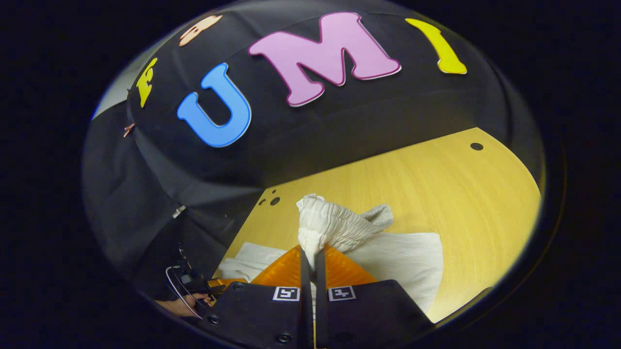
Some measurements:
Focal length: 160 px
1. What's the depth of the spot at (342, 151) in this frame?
545 millimetres.
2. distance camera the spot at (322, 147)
545 millimetres.
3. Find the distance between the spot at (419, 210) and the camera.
295 millimetres.
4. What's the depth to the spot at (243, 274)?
352 millimetres.
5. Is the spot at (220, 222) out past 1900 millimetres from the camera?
No.
